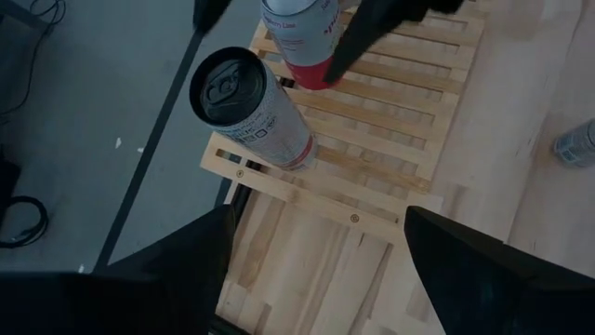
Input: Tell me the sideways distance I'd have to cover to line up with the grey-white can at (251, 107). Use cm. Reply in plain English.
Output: The sideways correction needed to align the end effector with the grey-white can at (251, 107) is 4 cm left.
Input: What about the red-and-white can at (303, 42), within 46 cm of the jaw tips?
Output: yes
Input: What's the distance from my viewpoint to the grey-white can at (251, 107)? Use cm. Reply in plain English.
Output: The z-distance from the camera to the grey-white can at (251, 107) is 19 cm.
